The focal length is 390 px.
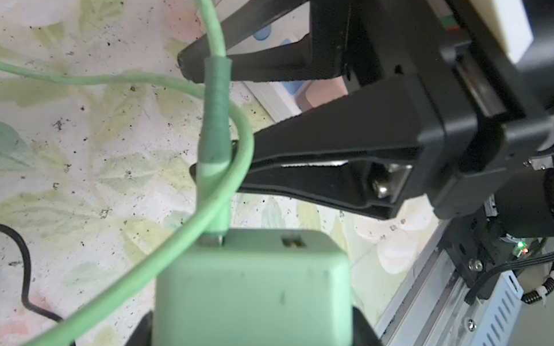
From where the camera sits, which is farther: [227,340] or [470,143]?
[470,143]

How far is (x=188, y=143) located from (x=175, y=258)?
0.674ft

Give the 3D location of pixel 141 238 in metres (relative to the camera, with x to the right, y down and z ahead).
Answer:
(-0.087, 0.037, 0.248)

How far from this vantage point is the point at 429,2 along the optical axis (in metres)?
0.12

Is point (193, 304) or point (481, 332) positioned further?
point (481, 332)

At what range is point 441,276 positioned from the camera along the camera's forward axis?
39.6 cm

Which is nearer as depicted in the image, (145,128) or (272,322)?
(272,322)

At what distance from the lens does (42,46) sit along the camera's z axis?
229 millimetres

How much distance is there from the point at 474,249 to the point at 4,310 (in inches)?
15.63

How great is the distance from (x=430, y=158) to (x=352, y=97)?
0.03 meters

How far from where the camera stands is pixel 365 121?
0.12 m

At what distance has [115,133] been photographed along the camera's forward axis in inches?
9.73

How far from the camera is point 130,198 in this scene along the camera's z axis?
0.25 m

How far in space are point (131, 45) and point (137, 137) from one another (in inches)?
2.51

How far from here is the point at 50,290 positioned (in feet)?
0.71

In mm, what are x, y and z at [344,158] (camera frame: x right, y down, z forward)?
(20, -5, 120)

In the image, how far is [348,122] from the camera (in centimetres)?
11.7

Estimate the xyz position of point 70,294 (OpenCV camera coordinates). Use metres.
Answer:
(-0.117, 0.063, 0.223)

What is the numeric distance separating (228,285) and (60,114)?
0.20 m

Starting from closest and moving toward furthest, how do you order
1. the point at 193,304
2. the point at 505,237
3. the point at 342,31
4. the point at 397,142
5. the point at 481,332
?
the point at 193,304
the point at 397,142
the point at 342,31
the point at 481,332
the point at 505,237

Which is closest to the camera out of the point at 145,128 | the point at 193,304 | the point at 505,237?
the point at 193,304

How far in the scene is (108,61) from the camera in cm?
25.1

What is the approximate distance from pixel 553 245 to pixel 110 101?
0.52m
